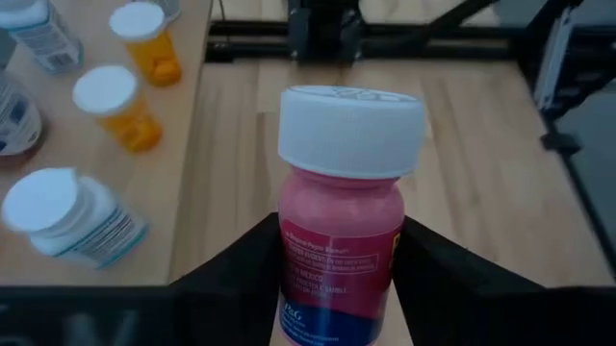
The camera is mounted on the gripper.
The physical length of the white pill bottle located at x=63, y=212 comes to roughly 0.09 m.
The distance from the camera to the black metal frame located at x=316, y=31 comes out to 0.50 m.
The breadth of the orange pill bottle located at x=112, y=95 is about 0.04 m.
